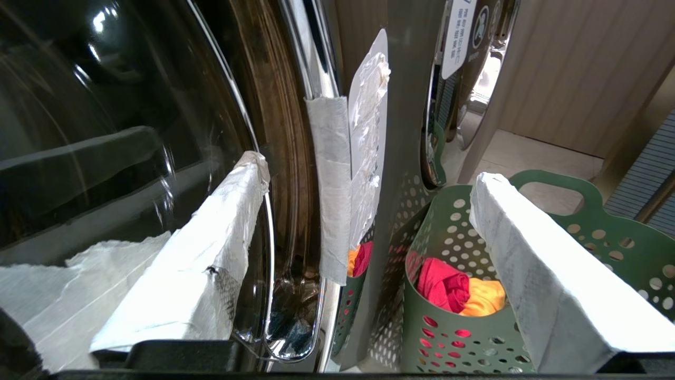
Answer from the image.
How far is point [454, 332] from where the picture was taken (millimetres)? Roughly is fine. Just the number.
389

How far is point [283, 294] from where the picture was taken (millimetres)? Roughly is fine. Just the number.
263

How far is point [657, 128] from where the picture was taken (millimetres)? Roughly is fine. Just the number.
702

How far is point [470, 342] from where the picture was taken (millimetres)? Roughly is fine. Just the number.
389

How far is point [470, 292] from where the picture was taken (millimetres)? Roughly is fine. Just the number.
624

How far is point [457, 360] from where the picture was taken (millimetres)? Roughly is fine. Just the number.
410

